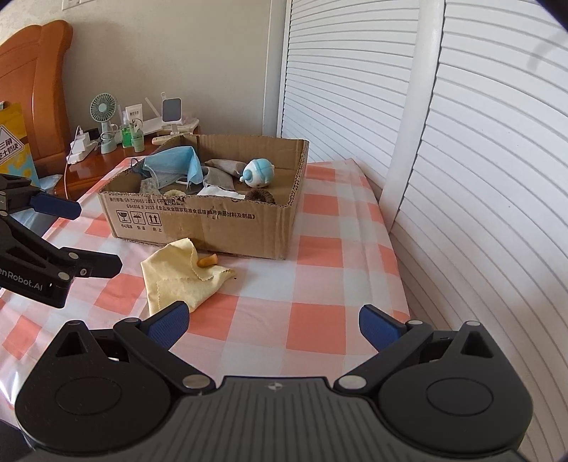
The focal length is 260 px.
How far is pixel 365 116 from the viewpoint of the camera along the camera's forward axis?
1.654 feet

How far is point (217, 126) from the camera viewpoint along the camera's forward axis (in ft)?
3.391

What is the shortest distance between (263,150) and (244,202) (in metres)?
0.252

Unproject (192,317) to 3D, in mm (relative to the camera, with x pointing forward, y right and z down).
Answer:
(254, -84, 75)

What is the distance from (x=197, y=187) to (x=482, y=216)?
416mm

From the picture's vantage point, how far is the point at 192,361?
215mm

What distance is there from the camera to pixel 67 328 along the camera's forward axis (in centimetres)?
6.6

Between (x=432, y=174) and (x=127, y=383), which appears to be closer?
(x=127, y=383)

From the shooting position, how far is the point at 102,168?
655 mm

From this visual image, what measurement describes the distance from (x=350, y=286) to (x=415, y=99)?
0.967 feet

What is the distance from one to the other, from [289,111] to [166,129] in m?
0.466

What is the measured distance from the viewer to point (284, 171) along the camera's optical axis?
48.4 cm

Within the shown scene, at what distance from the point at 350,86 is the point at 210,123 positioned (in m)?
0.680

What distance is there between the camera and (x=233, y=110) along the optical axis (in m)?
1.002

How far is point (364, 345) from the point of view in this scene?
23.3 cm

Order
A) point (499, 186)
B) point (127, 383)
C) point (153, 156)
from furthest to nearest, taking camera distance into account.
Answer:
1. point (153, 156)
2. point (499, 186)
3. point (127, 383)

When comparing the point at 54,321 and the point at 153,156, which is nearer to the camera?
the point at 54,321

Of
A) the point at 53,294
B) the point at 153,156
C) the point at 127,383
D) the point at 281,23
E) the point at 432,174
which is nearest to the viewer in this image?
the point at 127,383

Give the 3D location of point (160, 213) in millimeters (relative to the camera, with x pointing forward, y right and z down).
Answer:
(293, -136, -37)

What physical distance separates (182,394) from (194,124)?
0.979m

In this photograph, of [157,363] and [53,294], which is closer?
[157,363]

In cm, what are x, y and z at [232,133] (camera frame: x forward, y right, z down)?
(107.3, -18.6, -48.0)

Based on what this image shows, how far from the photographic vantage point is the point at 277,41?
83.0 centimetres
